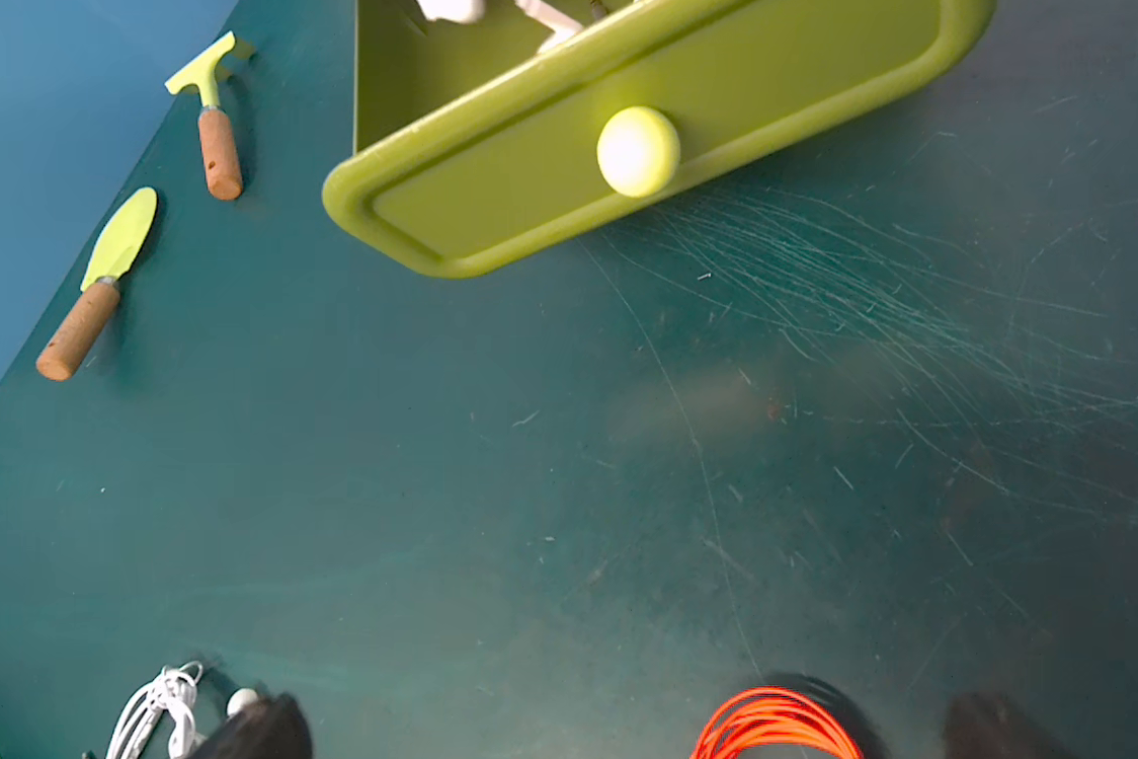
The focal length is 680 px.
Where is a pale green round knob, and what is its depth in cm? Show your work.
Pixel: (637, 136)
Endpoints: (597, 152), (679, 152)
Apparent span = 679 − 597 = 82 px
Actual span ≈ 2.4 cm
Distance = focal length × actual span / apparent span = 680 × 2.4 / 82 = 19.9 cm
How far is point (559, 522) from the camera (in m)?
0.280
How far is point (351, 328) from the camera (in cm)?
39.3
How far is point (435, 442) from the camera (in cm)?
32.7
